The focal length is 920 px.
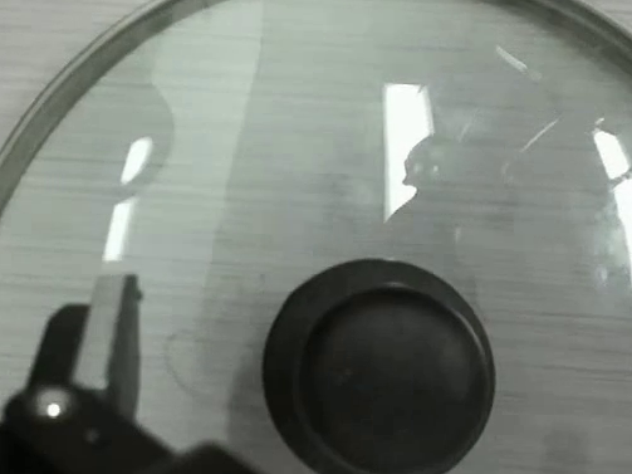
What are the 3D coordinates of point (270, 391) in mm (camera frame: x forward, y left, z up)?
(251, 13, -42)

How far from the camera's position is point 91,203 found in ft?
0.935

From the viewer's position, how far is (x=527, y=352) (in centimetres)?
29.0

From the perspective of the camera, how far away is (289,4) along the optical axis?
29.1 cm

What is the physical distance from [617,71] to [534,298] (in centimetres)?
7.5

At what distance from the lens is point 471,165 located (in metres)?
0.292

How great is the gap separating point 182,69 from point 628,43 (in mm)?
138

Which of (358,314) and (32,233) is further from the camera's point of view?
(32,233)

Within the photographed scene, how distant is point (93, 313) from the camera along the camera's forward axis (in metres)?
0.136

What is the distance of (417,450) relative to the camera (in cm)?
24.0

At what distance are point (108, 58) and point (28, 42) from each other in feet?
0.091

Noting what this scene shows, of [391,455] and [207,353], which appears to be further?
[207,353]

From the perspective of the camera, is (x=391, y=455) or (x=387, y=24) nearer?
(x=391, y=455)

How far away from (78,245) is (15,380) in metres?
0.046

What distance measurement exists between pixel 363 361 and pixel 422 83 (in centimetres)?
9.7

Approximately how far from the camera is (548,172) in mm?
293

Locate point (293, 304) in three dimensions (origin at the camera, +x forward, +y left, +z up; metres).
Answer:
(0.255, 0.007, -0.019)

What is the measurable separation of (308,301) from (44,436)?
14.8 centimetres

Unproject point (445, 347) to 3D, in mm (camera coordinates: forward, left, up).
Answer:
(242, -32, -28)

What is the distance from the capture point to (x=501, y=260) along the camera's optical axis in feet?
0.956

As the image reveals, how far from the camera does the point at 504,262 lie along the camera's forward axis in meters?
0.291
